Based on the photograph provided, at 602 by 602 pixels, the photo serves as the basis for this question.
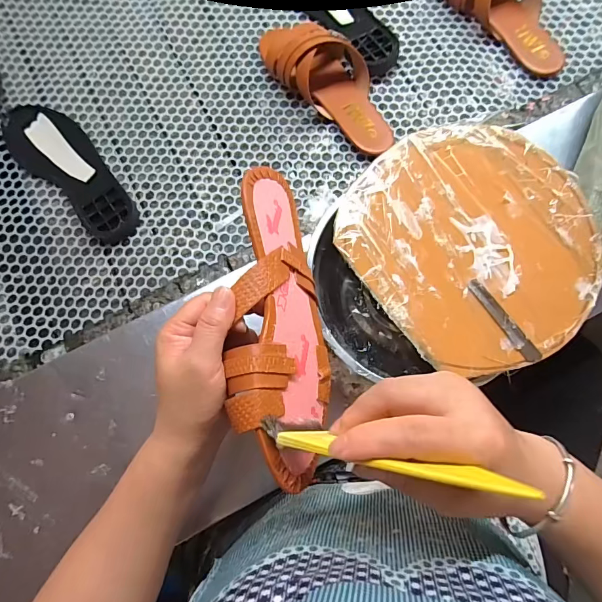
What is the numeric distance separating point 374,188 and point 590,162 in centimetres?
26.2

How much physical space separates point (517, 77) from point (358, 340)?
0.444m

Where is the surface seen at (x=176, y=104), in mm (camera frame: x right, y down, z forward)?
(-175, -275, 546)

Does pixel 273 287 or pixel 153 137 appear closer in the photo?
pixel 273 287

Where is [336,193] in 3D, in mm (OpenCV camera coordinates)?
(37, -112, 406)

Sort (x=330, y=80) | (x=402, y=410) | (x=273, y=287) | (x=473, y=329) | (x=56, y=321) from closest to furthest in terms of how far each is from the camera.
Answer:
1. (x=402, y=410)
2. (x=273, y=287)
3. (x=473, y=329)
4. (x=56, y=321)
5. (x=330, y=80)

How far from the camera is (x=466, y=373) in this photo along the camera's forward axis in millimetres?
354

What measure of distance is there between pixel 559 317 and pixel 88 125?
0.622 metres

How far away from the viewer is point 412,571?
228 mm

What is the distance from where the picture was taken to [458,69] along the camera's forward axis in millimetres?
530

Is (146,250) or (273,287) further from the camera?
(146,250)

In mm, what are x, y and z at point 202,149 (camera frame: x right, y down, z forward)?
(-133, -205, 528)

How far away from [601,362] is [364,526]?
16.92 inches

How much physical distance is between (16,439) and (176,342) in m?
0.293

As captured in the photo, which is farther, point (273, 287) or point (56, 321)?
point (56, 321)

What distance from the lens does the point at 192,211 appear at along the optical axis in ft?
1.638

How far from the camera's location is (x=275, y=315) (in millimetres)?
285

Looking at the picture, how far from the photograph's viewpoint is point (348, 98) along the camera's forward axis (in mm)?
524

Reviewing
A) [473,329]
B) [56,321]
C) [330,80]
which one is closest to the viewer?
[473,329]

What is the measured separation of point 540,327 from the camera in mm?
363

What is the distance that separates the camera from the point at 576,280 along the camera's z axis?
0.373 meters

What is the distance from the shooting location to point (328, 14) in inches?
22.05

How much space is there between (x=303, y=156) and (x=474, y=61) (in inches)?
10.72
